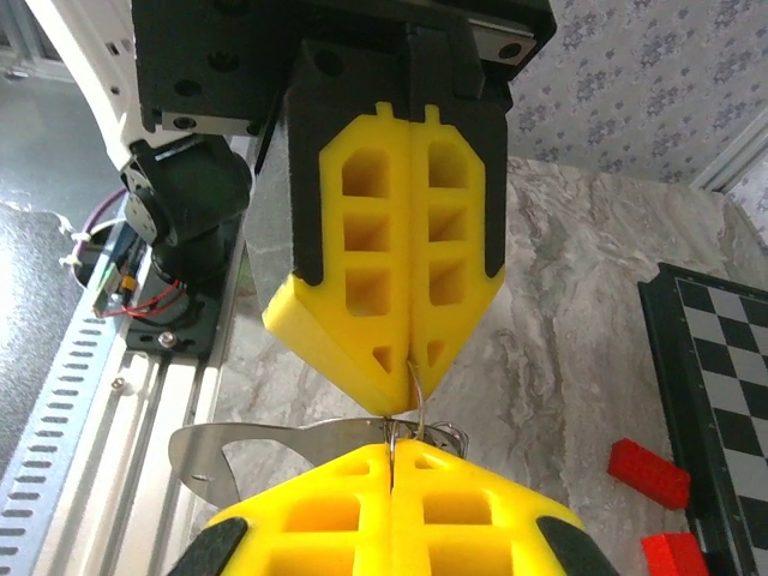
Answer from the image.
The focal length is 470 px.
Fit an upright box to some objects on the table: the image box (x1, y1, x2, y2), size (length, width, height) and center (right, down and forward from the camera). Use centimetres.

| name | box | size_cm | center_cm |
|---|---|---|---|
| red block | [608, 438, 690, 510] | [7.0, 3.3, 2.4] | [23.3, 16.9, 41.5] |

